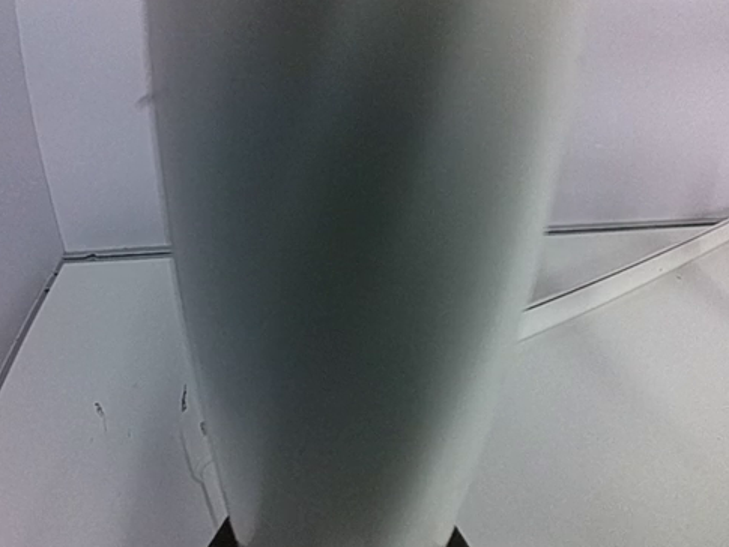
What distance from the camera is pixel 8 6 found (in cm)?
34.0

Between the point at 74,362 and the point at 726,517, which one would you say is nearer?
the point at 726,517

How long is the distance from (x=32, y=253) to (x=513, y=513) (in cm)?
46.6

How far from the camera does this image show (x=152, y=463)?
11.35 inches

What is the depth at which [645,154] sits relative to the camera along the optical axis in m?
0.56

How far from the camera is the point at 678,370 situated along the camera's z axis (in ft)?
1.20

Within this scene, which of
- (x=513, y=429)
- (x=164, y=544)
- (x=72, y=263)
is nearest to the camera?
(x=164, y=544)

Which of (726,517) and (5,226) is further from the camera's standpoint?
(5,226)

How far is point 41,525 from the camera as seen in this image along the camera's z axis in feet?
0.78

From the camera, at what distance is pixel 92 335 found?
0.38 metres

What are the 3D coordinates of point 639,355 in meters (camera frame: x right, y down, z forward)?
(0.229, 0.070, 0.382)

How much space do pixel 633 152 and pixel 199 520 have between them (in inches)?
23.41

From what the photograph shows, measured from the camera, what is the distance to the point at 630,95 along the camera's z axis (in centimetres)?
51.5

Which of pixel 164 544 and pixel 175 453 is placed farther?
pixel 175 453

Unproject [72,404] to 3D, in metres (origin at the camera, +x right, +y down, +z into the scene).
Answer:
(-0.207, 0.097, 0.318)

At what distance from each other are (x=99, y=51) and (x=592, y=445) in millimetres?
520

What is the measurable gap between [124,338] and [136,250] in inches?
6.16

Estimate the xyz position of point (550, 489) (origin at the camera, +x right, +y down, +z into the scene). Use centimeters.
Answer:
(11.5, 13.3, 28.4)

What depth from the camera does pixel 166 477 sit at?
0.28m

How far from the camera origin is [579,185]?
0.57 m

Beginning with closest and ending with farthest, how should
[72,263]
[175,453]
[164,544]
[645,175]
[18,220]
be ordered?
[164,544]
[175,453]
[18,220]
[72,263]
[645,175]

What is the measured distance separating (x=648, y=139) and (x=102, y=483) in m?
0.65

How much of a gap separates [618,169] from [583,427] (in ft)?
1.23
